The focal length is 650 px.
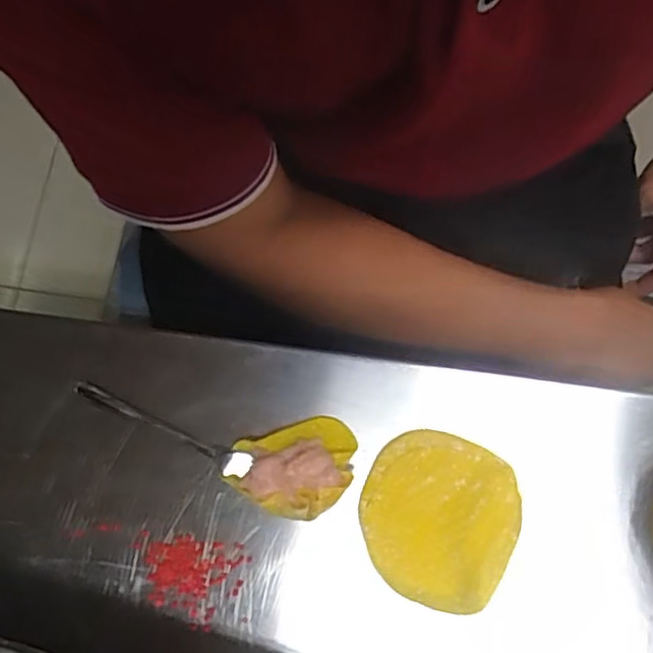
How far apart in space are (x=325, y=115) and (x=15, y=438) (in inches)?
9.33

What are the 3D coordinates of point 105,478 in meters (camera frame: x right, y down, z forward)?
(-0.116, 0.080, 0.342)

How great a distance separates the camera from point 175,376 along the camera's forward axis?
1.222 ft

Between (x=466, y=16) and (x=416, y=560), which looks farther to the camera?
(x=416, y=560)

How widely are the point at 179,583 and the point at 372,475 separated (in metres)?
0.11

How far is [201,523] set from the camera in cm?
33.6

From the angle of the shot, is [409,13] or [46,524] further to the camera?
[46,524]

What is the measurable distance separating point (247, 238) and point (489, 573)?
0.23 meters

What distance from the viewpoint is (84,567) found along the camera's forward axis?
333 millimetres

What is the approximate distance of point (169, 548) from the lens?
0.33 meters

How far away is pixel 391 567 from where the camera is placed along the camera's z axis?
326 mm

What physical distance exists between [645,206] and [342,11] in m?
0.35

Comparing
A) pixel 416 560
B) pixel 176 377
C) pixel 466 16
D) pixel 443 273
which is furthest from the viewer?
pixel 443 273

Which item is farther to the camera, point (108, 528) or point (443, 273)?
point (443, 273)

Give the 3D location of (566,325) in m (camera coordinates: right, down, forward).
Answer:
(0.162, 0.000, 0.443)

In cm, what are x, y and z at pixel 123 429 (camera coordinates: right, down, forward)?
(-10.8, 5.5, 34.8)

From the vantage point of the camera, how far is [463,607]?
31.6 centimetres

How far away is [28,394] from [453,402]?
9.67 inches

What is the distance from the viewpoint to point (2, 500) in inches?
13.39

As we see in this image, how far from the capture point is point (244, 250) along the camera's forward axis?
0.40 meters

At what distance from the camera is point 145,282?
19.70 inches

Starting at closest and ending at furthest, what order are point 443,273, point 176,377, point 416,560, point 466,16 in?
point 466,16 → point 416,560 → point 176,377 → point 443,273
